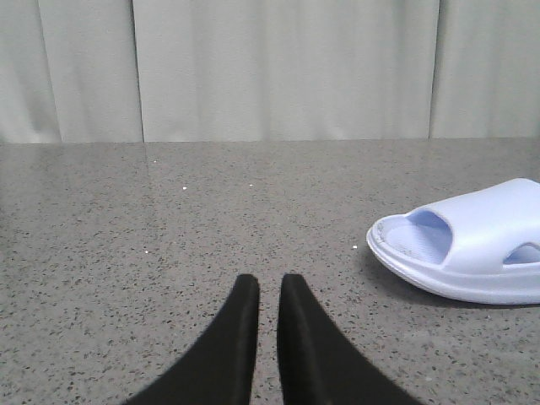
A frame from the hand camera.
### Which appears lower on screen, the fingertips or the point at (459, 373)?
The point at (459, 373) is lower in the photo.

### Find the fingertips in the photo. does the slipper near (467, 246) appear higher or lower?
The slipper near (467, 246) is higher in the photo.

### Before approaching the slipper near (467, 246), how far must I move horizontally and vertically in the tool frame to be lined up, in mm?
It's 123 millimeters to the right and 53 millimeters down in the gripper's frame.

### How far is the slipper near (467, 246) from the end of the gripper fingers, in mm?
The gap is 185 millimeters.

